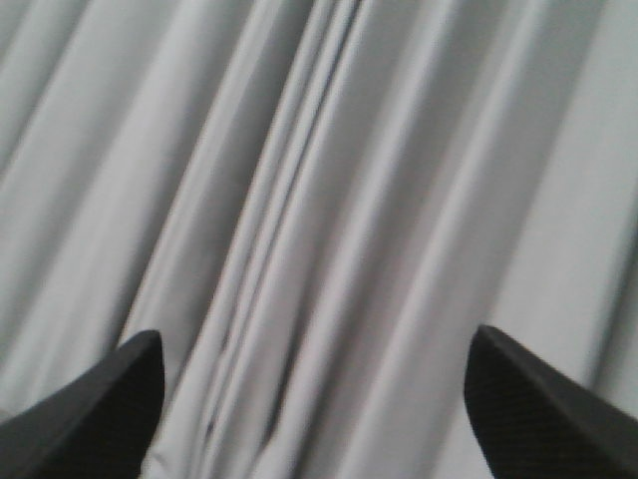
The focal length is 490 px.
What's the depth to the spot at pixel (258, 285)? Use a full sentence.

The spot at pixel (258, 285) has a depth from the camera of 651 mm.

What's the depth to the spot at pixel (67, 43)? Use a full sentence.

The spot at pixel (67, 43) has a depth from the camera of 826 mm.

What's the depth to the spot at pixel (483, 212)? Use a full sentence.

The spot at pixel (483, 212) has a depth from the camera of 598 mm.

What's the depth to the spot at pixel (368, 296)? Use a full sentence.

The spot at pixel (368, 296) has a depth from the camera of 639 mm.

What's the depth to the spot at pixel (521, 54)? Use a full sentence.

The spot at pixel (521, 54) has a depth from the camera of 584 mm.

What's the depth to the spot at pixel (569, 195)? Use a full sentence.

The spot at pixel (569, 195) has a depth from the camera of 569 mm.

